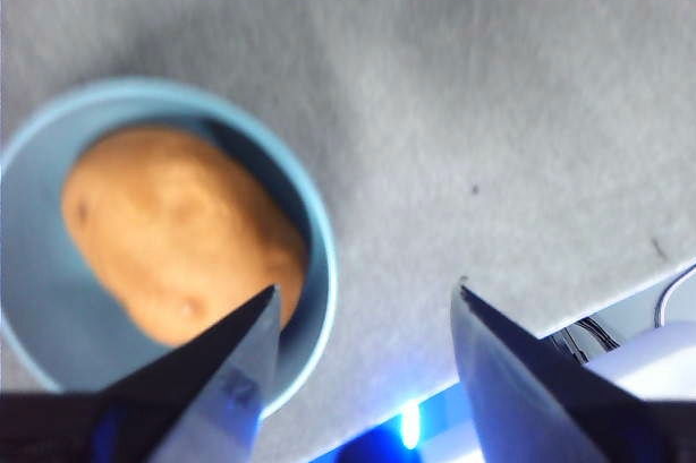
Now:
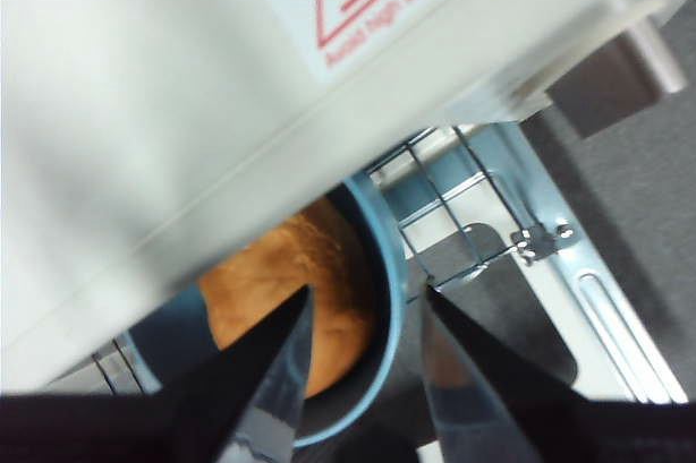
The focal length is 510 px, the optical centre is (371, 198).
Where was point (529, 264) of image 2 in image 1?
out of view
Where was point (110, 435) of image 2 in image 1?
on the gripper
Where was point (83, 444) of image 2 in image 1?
on the gripper
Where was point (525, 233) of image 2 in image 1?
out of view
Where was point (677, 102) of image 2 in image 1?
out of view
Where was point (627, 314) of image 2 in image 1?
out of view
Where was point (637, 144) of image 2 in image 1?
out of view
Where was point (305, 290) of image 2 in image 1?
on the gripper
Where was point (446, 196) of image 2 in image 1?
out of view
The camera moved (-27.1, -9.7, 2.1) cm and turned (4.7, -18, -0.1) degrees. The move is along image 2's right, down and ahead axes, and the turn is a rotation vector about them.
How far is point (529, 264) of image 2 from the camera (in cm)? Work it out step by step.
Match in image 1: out of view, so can't triangulate
Estimated depth ≈ 23.8 cm
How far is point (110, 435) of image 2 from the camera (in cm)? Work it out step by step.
Match in image 1: it moves with the camera, so can't triangulate
Estimated depth ≈ 5.2 cm
